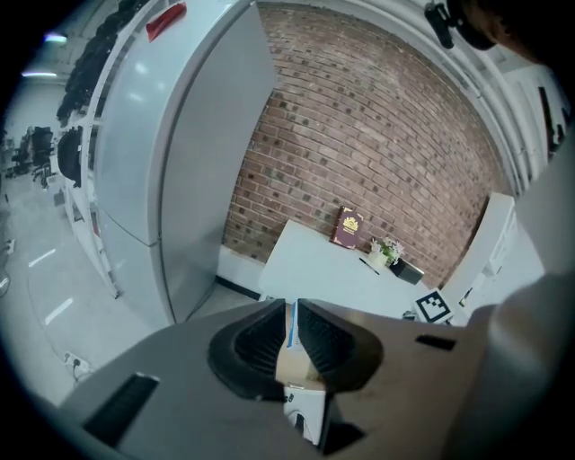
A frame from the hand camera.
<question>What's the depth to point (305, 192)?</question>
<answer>78.7 cm</answer>
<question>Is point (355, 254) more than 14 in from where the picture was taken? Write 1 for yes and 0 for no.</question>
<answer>1</answer>
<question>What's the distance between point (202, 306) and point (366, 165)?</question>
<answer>144.5 cm</answer>
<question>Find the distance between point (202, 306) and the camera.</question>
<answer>81.1 cm</answer>
